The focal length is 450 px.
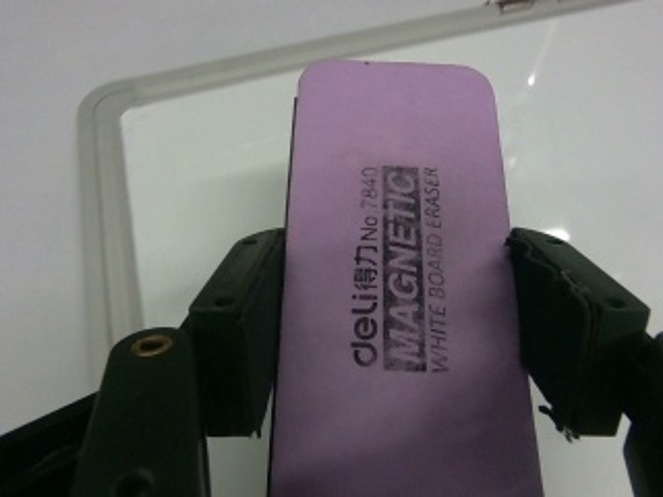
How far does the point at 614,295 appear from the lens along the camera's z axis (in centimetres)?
6.6

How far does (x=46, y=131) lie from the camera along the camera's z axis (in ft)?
0.698

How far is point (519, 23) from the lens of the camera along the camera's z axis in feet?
0.727

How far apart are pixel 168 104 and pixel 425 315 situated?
6.66 inches

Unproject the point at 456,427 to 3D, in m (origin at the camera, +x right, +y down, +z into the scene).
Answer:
(0.021, 0.031, 0.075)

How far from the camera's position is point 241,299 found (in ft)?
0.225

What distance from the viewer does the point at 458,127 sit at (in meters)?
0.098

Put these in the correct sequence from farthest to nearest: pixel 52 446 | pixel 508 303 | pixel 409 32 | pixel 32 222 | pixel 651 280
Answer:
pixel 409 32 > pixel 32 222 > pixel 651 280 > pixel 508 303 > pixel 52 446

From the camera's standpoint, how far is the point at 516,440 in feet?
0.246

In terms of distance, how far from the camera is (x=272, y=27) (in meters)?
0.240

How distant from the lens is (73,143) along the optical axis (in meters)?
0.209

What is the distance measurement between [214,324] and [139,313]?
10.4cm

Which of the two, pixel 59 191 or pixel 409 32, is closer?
pixel 59 191

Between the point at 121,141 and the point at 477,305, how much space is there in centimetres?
17.1

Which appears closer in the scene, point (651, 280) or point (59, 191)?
point (651, 280)

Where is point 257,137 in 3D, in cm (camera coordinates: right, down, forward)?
(-3.1, -4.7, 19.3)

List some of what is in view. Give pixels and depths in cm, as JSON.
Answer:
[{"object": "purple magnetic whiteboard eraser", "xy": [396, 280], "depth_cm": 8.5}]
